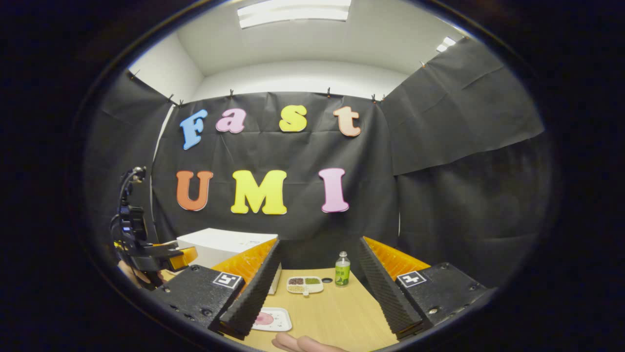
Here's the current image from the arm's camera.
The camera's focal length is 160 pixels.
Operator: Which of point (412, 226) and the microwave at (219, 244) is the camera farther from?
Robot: Point (412, 226).
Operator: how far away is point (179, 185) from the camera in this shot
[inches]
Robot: 30.8 in.
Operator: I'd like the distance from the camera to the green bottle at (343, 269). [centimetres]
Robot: 54.0 cm.
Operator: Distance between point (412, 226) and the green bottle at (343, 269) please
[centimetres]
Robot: 54.5 cm.
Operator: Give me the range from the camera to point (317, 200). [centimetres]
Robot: 92.4 cm.
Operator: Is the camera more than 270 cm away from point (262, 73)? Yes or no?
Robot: No.
